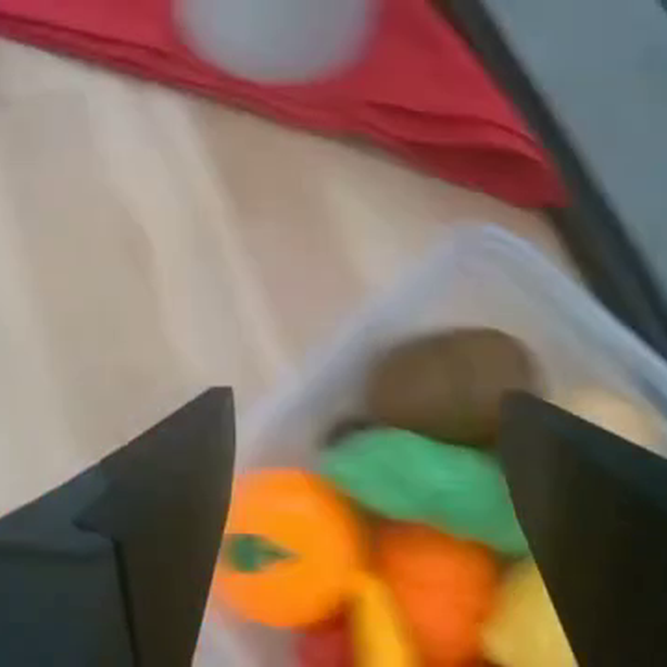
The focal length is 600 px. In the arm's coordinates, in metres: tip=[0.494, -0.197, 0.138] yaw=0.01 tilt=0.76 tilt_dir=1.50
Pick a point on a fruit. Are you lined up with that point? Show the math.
Fruit: at (291, 553)
Where the gripper would land if it went straight down: (312, 498)
Error right in the picture ≈ -0.006 m
Error up in the picture ≈ -0.017 m
Picture right, in the arm's axes = (cos(yaw), sin(yaw)) = (cos(0.01), sin(0.01)) = (1.000, 0.010)
Picture up, in the arm's axes = (-sin(yaw), cos(yaw)) = (-0.010, 1.000)
Move = error right × picture right + error up × picture up = -0.006 × (1.000, 0.010) + (-0.017) × (-0.010, 1.000) = (-0.006, -0.017) m
Target = tip + move = (0.494, -0.197) + (-0.006, -0.017) = (0.488, -0.214) m
Distance to move = √((-0.006)² + (-0.017)²) = 0.018 m
Lined up (within 0.02 m)? 0.018 < 0.02, so yes
